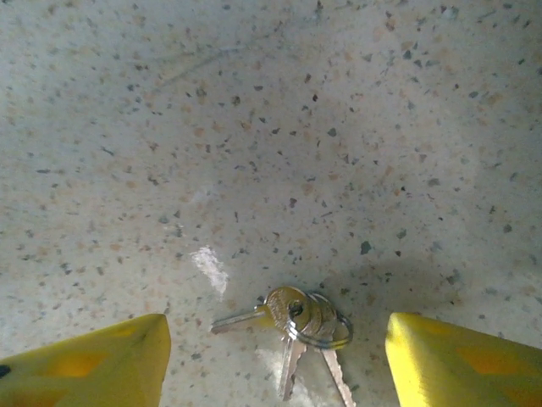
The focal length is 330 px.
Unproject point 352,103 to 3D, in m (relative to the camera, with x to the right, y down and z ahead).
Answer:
(0.026, -0.033, 0.106)

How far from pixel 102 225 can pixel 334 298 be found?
3.78 inches

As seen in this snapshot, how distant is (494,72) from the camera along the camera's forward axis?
0.313 ft

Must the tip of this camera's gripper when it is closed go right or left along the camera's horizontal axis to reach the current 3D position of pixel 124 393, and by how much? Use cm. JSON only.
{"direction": "left", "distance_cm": 3.2}

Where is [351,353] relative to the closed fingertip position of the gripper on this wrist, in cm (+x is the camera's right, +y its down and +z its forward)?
(2.5, 1.3, 1.6)

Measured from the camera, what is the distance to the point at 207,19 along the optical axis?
119 mm

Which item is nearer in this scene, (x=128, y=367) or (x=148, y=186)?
(x=128, y=367)

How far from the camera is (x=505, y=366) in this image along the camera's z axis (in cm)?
6.7

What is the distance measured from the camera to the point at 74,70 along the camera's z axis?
13.6cm

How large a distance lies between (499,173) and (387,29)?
55 mm

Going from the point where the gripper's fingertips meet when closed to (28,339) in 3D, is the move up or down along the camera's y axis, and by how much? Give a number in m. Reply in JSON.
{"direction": "down", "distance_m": 0.025}

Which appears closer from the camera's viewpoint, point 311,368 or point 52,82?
point 311,368

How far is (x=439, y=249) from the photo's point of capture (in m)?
0.101

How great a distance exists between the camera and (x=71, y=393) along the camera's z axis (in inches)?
2.22

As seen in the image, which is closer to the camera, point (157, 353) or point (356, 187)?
point (157, 353)

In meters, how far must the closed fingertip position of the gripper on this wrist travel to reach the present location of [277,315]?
0.018

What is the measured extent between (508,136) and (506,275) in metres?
0.040

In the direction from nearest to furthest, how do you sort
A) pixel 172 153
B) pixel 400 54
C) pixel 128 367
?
pixel 128 367
pixel 400 54
pixel 172 153

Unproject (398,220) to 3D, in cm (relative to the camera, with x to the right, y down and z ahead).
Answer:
(4.0, 0.4, 10.4)

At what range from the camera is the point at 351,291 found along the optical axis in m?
0.108

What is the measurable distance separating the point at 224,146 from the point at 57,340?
113 mm

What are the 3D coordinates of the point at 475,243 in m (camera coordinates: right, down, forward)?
(0.061, 0.011, 0.098)

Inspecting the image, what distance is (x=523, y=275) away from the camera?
9.5 centimetres

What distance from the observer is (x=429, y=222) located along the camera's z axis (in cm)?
10.1

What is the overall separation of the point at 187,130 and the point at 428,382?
0.106 metres

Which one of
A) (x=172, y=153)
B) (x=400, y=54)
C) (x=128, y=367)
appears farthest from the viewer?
(x=172, y=153)

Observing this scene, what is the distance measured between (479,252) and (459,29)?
0.067m
